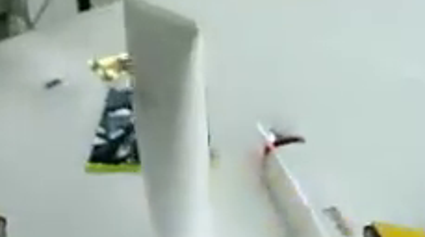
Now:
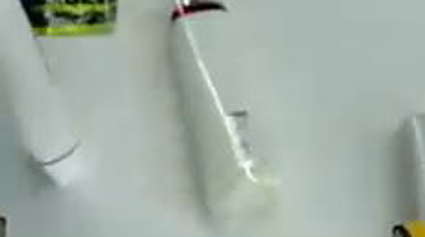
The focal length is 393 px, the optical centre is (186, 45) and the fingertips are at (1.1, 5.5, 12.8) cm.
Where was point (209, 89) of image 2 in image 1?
[301, 197]
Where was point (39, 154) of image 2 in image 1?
out of view
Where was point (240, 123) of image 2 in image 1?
[332, 215]
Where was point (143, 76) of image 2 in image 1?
[250, 199]
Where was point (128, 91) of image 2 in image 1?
[236, 211]
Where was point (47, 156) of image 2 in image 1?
out of view
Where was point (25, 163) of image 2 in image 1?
out of view
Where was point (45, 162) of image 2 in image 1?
out of view
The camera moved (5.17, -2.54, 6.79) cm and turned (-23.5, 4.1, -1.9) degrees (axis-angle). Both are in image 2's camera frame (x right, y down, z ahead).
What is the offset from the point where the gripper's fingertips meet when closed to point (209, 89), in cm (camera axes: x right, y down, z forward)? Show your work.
In image 1: (301, 197)
Lens distortion: too large to triangulate
Estimated depth ≈ 20.6 cm
Right of the camera = (x - centre x) · depth / focal length = (209 - 186) · 20.6 / 393 = 1.2 cm
Down from the camera = (y - centre y) · depth / focal length = (89 - 45) · 20.6 / 393 = 2.3 cm
Offset = (right, down, depth) - fingertips = (1.2, 2.3, 20.6) - (1.1, 5.5, 12.8) = (0.1, -3.2, 7.8) cm
Between the fingers? no
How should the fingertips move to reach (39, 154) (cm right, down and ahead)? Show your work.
In image 1: out of view, so can't triangulate
Estimated depth ≈ 17.3 cm
Right of the camera ≈ -7.0 cm
Down from the camera ≈ 5.2 cm
Offset = (right, down, depth) - fingertips = (-7.0, 5.2, 17.3) - (1.1, 5.5, 12.8) = (-8.1, -0.3, 4.5) cm
Between the fingers? no
